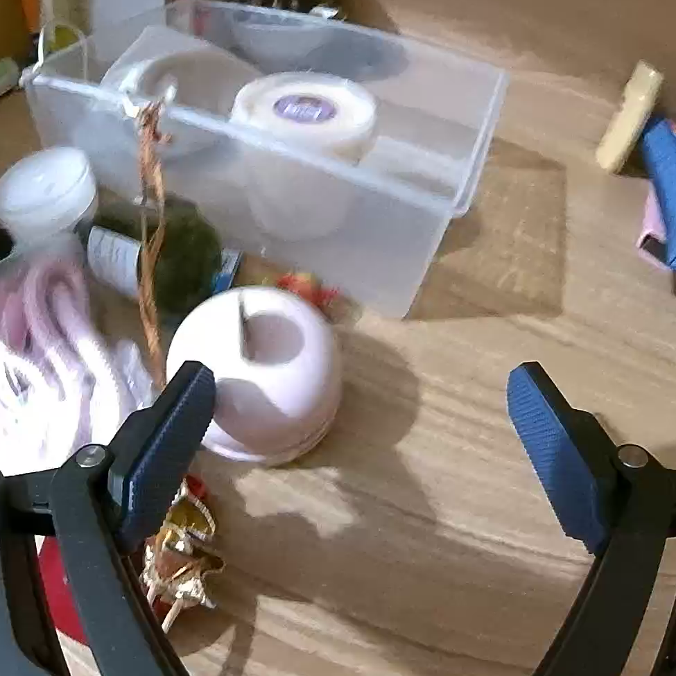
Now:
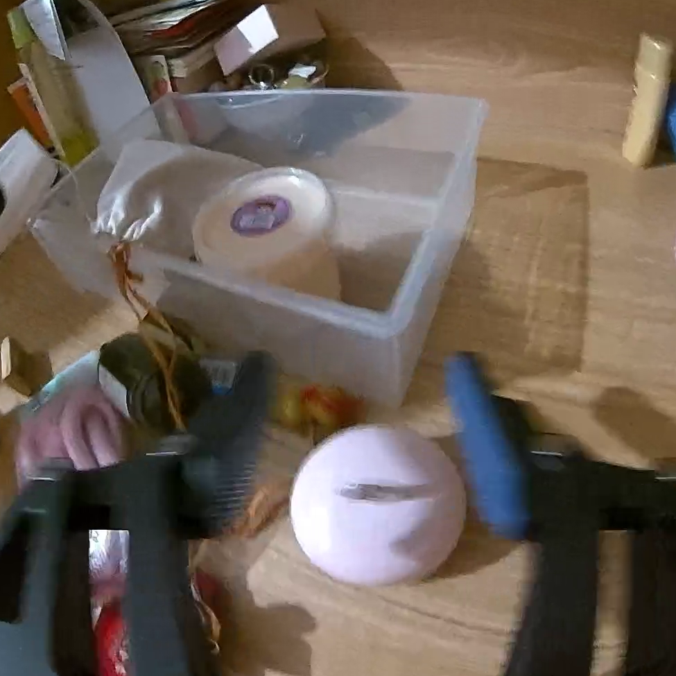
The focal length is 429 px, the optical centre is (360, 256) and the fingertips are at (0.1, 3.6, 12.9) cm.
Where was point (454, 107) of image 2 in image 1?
[477, 71]
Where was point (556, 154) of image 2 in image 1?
[539, 144]
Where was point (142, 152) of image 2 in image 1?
[164, 37]
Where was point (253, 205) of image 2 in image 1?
[297, 98]
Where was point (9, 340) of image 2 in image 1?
out of view
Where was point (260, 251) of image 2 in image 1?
[307, 135]
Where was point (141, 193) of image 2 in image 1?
[158, 74]
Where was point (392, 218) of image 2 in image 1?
[394, 160]
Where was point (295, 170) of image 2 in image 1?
[342, 79]
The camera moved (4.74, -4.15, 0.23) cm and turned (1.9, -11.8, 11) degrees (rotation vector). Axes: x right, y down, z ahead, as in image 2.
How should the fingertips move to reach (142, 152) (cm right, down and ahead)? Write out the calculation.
In image 1: (164, 37)
Lens distortion: too large to triangulate
Depth ≈ 26.4 cm
Right of the camera ≈ -15.1 cm
Down from the camera ≈ -7.2 cm
Offset = (right, down, depth) − fingertips = (-15.1, -7.2, 26.4) − (0.1, 3.6, 12.9) = (-15.2, -10.8, 13.5) cm
Between the fingers? no
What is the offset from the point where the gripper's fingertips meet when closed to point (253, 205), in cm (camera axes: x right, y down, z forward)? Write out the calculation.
In image 1: (297, 98)
Lens distortion: small
Without the rotation = (297, 98) rotated by (-1.9, 11.8, -11) degrees = (359, 122)
Parallax in x = 359 − 253 = 106 px
Pixels from centre = 359 − 360 = -1 px
Depth = (focal length × move right − pixels from centre × move ahead) ÷ parallax = (429 × 4.74 − (-1) × 0.23) ÷ 106 = (2033.46 − (-0.23)) ÷ 106 = 2033.69 ÷ 106 = 19.2 cm
Right of the camera = (x − centre x) × depth ÷ focal length = (253 − 360) × 19.2 ÷ 429 = -4.8 cm
Down from the camera = (y − centre y) × depth ÷ focal length = (205 − 256) × 19.2 ÷ 429 = -2.3 cm
Offset = (right, down, depth) − fingertips = (-4.8, -2.3, 19.2) − (0.1, 3.6, 12.9) = (-4.9, -5.9, 6.3) cm
Between the fingers? no
